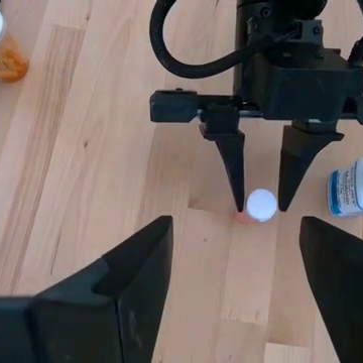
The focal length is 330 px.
Relative to the jaws, the side-to-side position of the pink bottle near (259, 206) is four centimetres right.
The blue label near (345, 192) lies to the gripper's right.
The pink bottle near (259, 206) lies ahead of the gripper tips, along the gripper axis, by fifteen centimetres.
